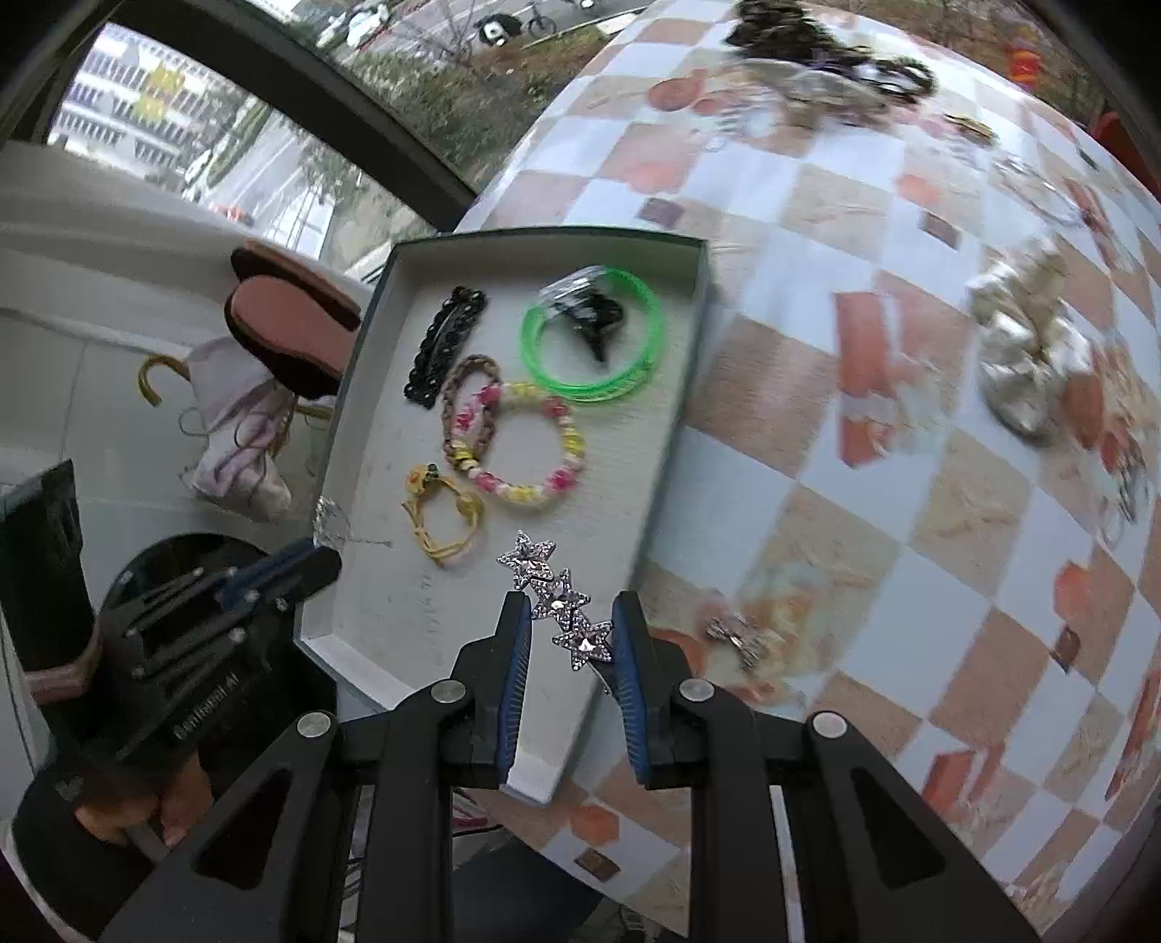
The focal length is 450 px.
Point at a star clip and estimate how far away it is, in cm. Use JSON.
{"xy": [526, 558], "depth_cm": 13.3}
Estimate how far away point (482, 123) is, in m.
1.443
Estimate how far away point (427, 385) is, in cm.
26.5
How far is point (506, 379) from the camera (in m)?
0.248
